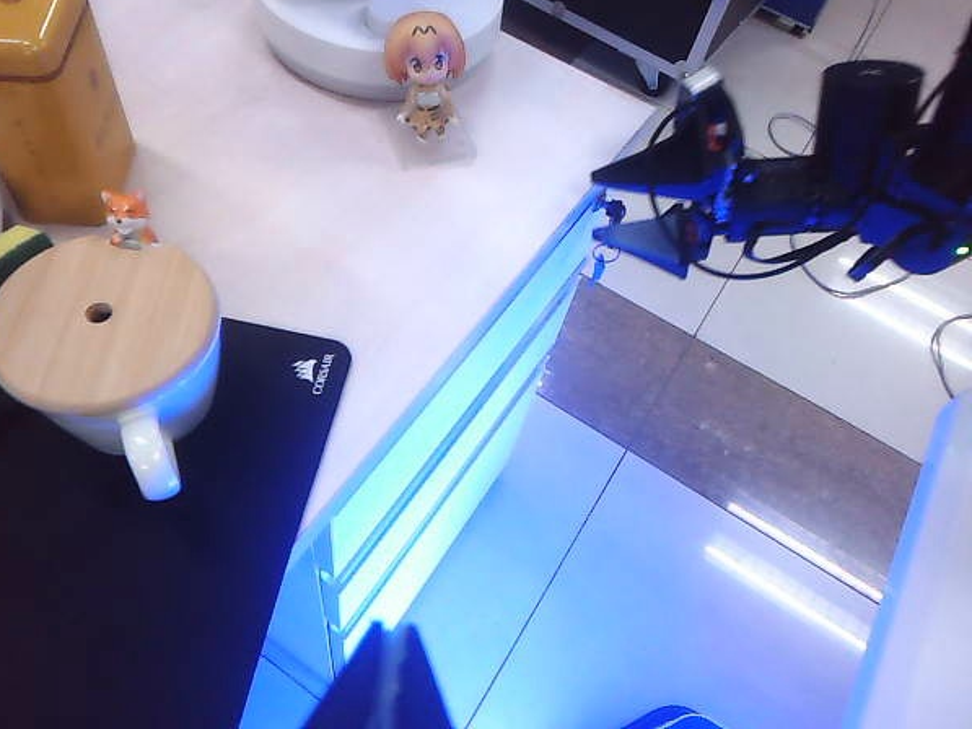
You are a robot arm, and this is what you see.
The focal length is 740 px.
[INFO] remaining stroke from the jaw tips to the wooden lid @ (95, 323): 25.1 centimeters.
[INFO] fingertip advance needed to reach the yellow tin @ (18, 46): 34.1 centimeters.
[INFO] fingertip centering move for the yellow tin: Left by 22.4 centimeters; up by 2.7 centimeters.
[INFO] the wooden lid @ (95, 323) sideways correction: Left by 17.1 centimeters.
